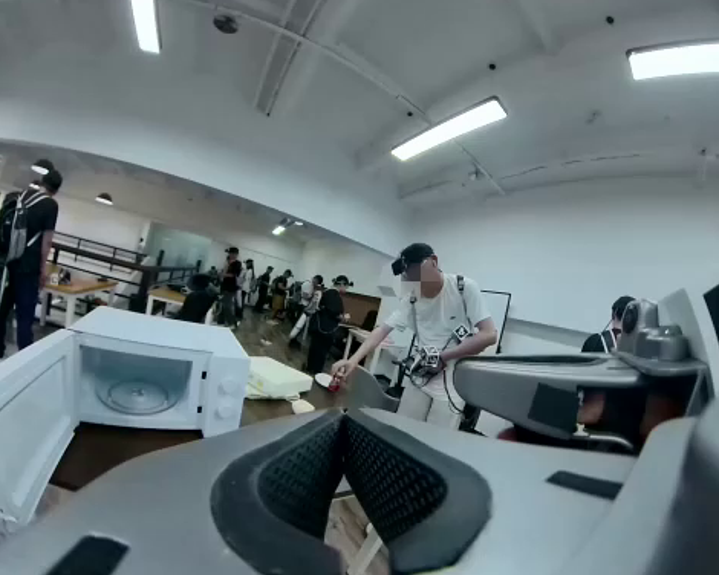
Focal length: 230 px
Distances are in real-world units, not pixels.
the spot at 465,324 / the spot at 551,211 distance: 2.34m.
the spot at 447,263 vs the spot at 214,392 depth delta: 2.91m.
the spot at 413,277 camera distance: 1.26m.
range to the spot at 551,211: 2.32m.
